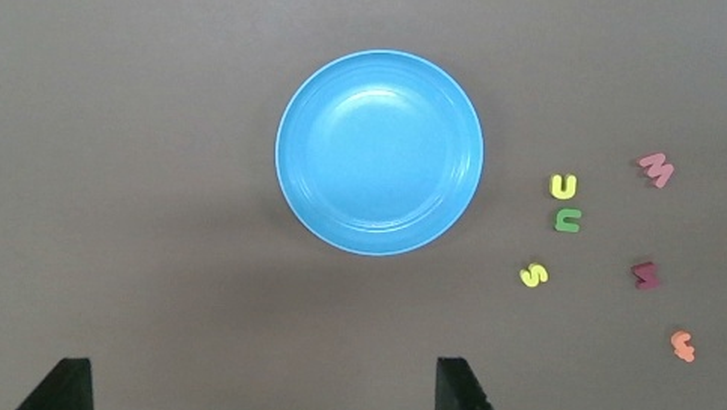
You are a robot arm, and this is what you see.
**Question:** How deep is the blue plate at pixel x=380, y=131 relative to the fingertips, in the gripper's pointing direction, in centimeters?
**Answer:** About 41.4cm, forward only.

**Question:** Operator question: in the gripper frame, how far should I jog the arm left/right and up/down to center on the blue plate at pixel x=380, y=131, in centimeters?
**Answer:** Shift 8.5cm right and 4.4cm up.

